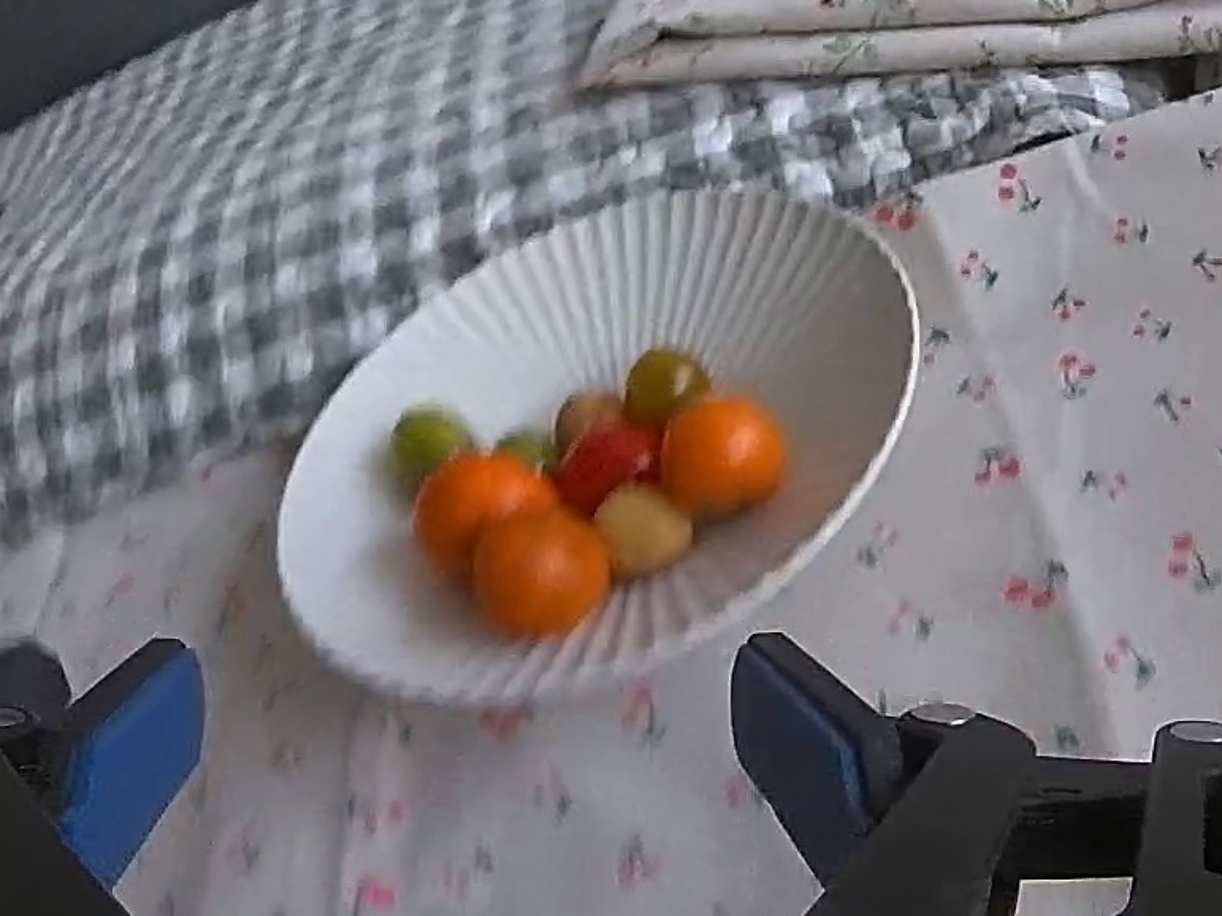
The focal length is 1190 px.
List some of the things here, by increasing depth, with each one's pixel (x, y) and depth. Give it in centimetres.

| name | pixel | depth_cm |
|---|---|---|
| orange fruit | [541, 571] | 30.7 |
| orange fruit | [721, 455] | 31.6 |
| green fruit | [644, 531] | 32.2 |
| orange fruit | [469, 492] | 34.4 |
| red fruit | [609, 457] | 35.2 |
| green fruit | [661, 381] | 37.0 |
| white fluted bowl | [801, 308] | 37.3 |
| green fruit | [587, 411] | 38.2 |
| green fruit | [423, 438] | 39.2 |

